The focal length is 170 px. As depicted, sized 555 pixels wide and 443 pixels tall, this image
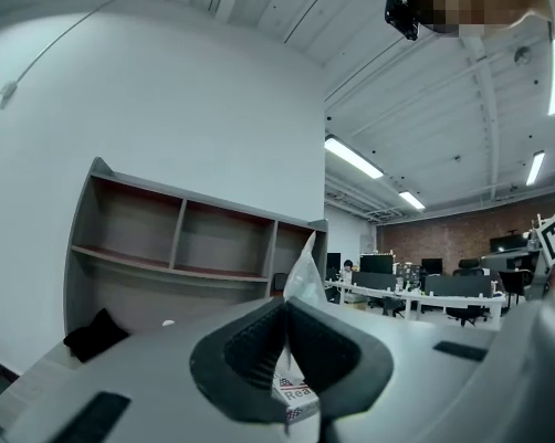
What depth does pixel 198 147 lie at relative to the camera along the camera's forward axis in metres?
0.611

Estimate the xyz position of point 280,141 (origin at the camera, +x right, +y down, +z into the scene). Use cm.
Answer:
(1.3, -41.7, 81.6)

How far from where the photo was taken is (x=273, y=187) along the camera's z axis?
75.8cm

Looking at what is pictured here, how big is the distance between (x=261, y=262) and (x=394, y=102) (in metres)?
2.252

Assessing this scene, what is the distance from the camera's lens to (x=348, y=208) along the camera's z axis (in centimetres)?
456.2

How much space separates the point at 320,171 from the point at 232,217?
58.9 centimetres

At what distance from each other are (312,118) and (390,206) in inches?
177.56

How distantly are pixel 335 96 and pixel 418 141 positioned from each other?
152.6 centimetres

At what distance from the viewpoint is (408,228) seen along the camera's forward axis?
436.7 cm

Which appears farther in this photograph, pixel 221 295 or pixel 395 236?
pixel 395 236

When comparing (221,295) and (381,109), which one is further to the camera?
(381,109)

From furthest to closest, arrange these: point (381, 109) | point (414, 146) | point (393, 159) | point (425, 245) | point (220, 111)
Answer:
point (425, 245) > point (393, 159) > point (414, 146) > point (381, 109) > point (220, 111)

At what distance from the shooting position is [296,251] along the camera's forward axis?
777mm

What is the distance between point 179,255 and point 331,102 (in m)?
2.164

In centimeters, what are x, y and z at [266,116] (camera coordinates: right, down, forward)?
(-5.9, -56.2, 79.7)

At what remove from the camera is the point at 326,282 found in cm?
324.1

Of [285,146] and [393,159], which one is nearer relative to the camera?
[285,146]

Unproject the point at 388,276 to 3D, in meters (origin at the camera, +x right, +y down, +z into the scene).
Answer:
(1.636, 0.838, 2.139)

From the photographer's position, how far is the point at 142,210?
1.606 feet

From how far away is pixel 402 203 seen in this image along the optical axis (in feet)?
13.364

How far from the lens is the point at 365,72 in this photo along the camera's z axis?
3.947 ft

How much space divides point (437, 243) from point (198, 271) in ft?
18.358

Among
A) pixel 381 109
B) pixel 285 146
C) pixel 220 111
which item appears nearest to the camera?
pixel 220 111
